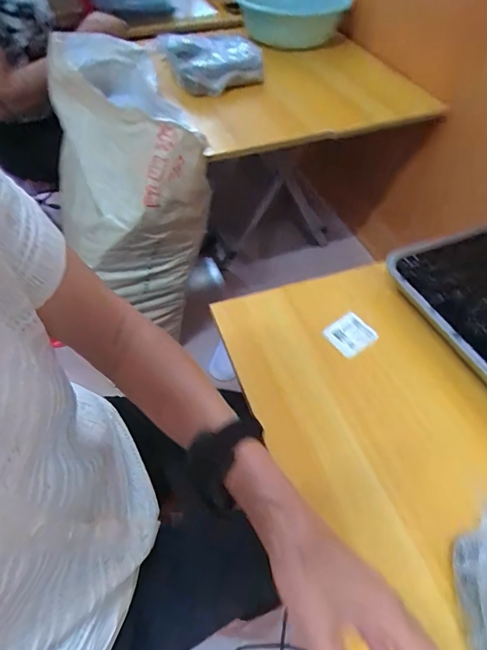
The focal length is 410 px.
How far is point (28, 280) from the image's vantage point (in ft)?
0.852

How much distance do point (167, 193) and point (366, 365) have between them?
41.0cm

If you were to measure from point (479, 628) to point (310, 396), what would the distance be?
24.6cm

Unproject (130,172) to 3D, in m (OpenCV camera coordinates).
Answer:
(-0.172, -0.232, 0.619)

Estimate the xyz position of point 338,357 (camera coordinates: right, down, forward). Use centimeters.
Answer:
(11.7, 4.1, 50.2)

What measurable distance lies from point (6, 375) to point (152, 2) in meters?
1.069

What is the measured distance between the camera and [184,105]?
0.850 m

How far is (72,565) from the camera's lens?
1.057 ft

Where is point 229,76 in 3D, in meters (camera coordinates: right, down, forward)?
(-0.029, -0.507, 0.828)

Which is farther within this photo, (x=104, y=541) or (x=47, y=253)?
(x=104, y=541)

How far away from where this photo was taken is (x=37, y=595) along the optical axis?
28.5cm

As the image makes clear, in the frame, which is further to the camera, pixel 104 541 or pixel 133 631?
pixel 133 631

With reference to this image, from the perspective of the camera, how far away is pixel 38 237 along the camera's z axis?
10.28 inches

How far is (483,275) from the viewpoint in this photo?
0.512 metres

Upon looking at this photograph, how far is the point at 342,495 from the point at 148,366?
0.838ft

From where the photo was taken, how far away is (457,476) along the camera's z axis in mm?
434

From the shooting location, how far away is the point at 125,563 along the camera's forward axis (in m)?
0.375

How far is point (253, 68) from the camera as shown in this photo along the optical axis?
2.736 feet

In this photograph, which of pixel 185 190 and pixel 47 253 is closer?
pixel 47 253

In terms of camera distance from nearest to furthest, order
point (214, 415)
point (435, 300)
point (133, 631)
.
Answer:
point (214, 415) < point (133, 631) < point (435, 300)

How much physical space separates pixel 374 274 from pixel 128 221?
0.389 m

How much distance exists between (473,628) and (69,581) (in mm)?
317

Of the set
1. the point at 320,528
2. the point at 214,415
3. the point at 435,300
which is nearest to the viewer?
the point at 320,528
